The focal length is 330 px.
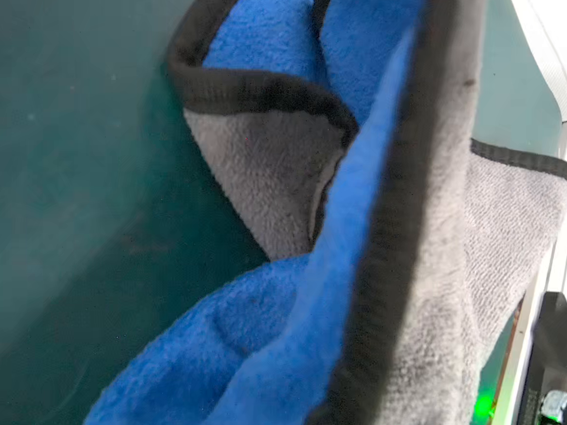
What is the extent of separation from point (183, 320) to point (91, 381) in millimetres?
23

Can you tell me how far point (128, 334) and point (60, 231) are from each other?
1.09 inches

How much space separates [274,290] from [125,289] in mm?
37

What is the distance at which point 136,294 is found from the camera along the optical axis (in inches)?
3.26

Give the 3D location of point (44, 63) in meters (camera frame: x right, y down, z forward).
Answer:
(-0.054, -0.032, 0.077)

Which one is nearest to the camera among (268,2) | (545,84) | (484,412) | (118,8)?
(118,8)

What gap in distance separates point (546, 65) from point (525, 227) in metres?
0.231

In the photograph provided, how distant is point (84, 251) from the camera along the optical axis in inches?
3.05

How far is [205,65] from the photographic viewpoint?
0.320 feet

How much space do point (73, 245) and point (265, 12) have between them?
84 millimetres

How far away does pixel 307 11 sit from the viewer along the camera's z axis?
109mm

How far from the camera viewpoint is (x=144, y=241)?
8.5 cm

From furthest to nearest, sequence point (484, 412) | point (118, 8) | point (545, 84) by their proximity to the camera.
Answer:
1. point (545, 84)
2. point (484, 412)
3. point (118, 8)

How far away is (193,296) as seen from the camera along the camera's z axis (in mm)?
91

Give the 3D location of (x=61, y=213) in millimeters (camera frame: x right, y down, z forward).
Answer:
(-51, 0, 76)

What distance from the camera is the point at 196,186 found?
0.095 m

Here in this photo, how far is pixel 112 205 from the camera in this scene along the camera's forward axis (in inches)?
3.23

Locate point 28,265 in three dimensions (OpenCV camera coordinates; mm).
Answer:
(-55, 11, 71)

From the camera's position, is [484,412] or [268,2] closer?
[268,2]

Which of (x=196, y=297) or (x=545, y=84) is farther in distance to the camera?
(x=545, y=84)

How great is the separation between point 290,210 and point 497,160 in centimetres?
14.2

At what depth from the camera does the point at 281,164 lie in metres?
0.100

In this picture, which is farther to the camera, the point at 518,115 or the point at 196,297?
the point at 518,115
